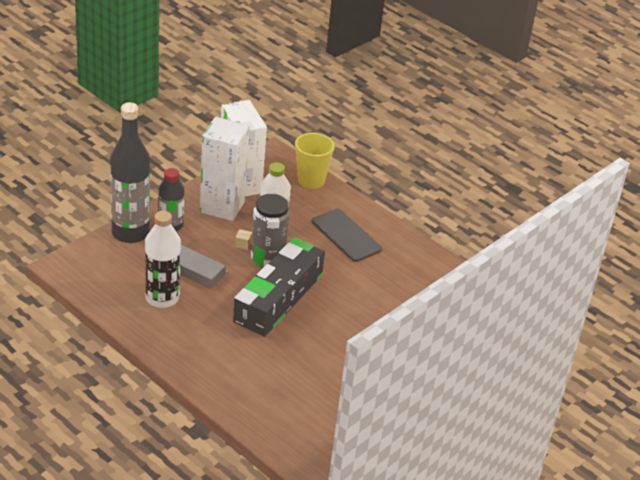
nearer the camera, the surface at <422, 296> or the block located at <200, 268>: The surface at <422, 296>.
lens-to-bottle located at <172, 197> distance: 269 centimeters.
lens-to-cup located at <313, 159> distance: 283 centimeters.
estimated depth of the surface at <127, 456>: 347 centimeters.
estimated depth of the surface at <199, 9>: 519 centimeters.
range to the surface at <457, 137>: 468 centimeters.
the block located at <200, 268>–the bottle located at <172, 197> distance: 16 centimeters.
